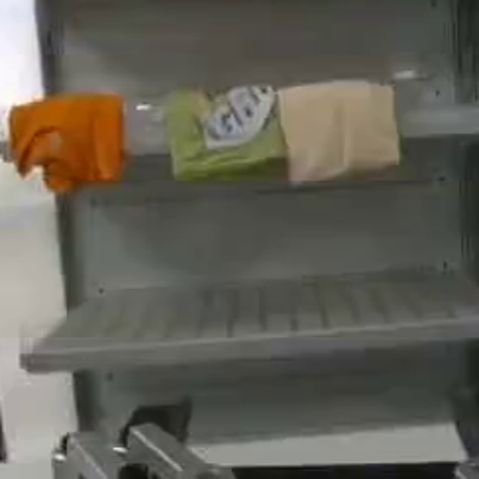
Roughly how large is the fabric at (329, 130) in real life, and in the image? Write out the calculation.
Physical size ~ 18.7 cm
Edge pixels: (285, 136), (396, 122)
Apparent size = sqrt((396 - 285)**2 + (136 - 122)**2) = 112 px
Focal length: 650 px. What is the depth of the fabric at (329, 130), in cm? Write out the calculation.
Depth = focal length * physical size / apparent size = 650 * 18.7 / 112 = 108.5 cm
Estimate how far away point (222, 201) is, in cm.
146.8
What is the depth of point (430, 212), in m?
1.49
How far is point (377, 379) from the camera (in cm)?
152.9
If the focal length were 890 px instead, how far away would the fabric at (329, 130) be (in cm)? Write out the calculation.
Depth = focal length * physical size / apparent size = 890 * 18.7 / 112 = 148.6 cm
